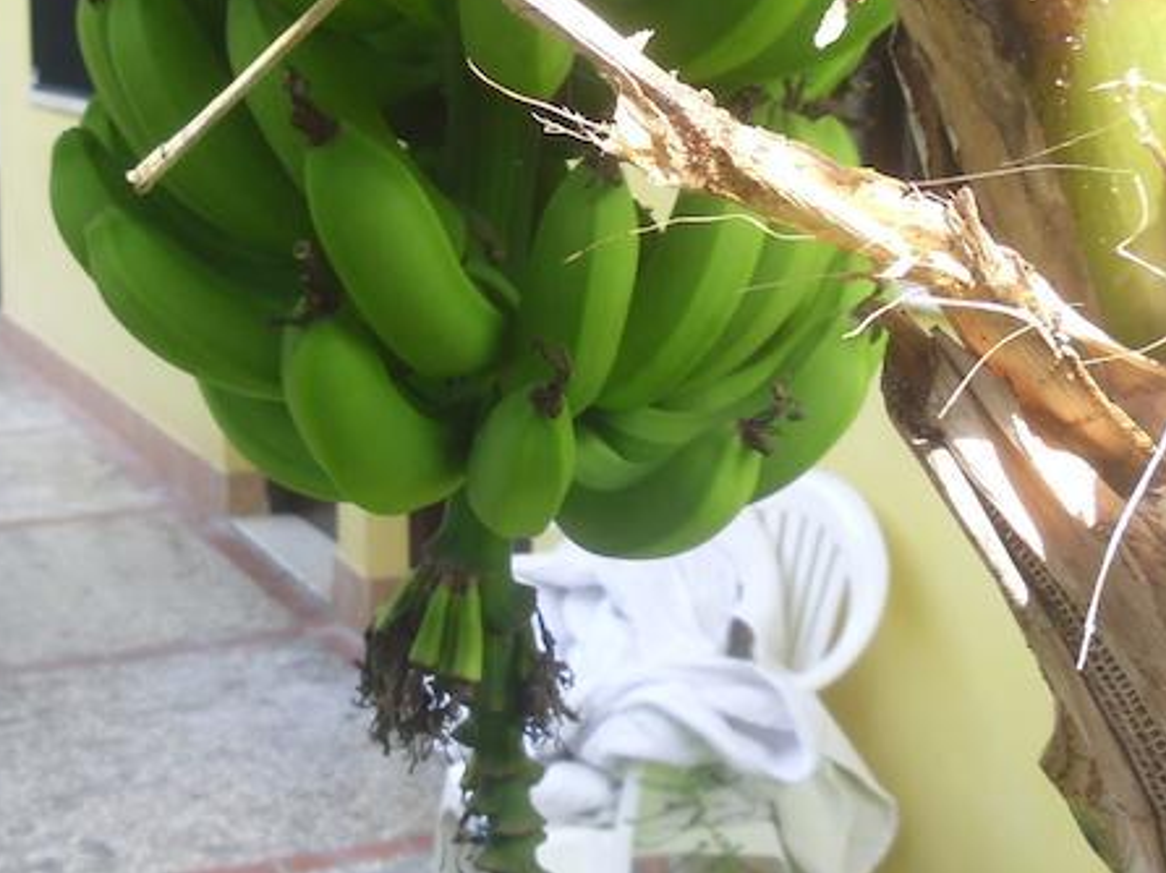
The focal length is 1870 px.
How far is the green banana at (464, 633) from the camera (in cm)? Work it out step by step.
Endpoints: (476, 580), (457, 685)
Actual size ≈ 8.4 cm
Apparent size = √((476 - 457)² + (685 - 580)²) = 107 px
Distance = focal length · actual size / apparent size = 1870 · 8.4 / 107 = 146.8 cm
